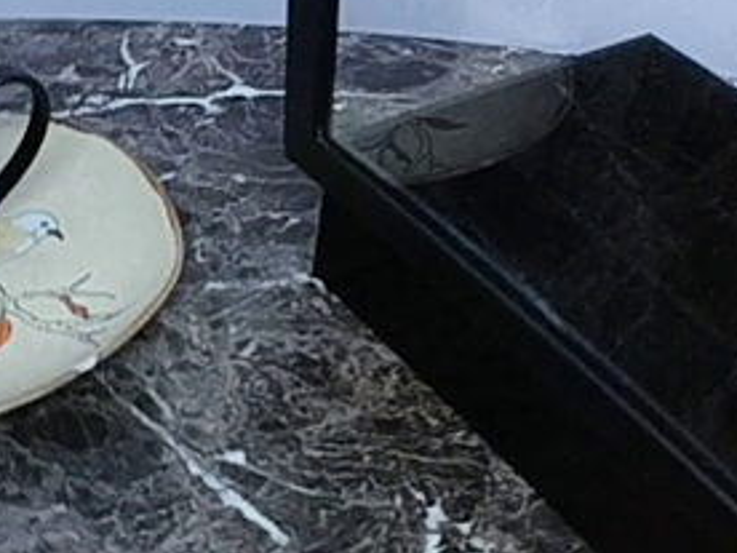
- Check which of the spot at (22, 460) and the spot at (297, 329) is farther from the camera.
- The spot at (297, 329)
- What's the distance from my viewpoint to the spot at (158, 511), in centimetres? A rough figure will do. Say it as you would aloud.
- Thirty-two centimetres
- Measure how far the spot at (158, 511) and the spot at (399, 482) are from each other. Answer in centimetres. A rough figure will do. Say it as you would aloud.
- Nine centimetres
- What's the camera's distance to the spot at (441, 41), in centimetres? A rough figure will do. Say it as you would aloud.
- Sixty-five centimetres
- How far off is the spot at (604, 156) from whoever took this picture, in centimetres? A rough figure will do. Say it as you would aloud.
- Forty-three centimetres
- Find the distance between the spot at (22, 460) and the spot at (425, 460). Answer in centimetres. A rough figure will do. Say it as you would aloud.
- Sixteen centimetres
- What's the range from the camera to the spot at (425, 460), in centimetres? A rough figure will do. Say it as you would aloud.
- Thirty-five centimetres
- Checking: how far is the spot at (399, 482) from my camera right now, in centimetres? A rough figure will do. Say it as you would aloud.
- Thirty-four centimetres
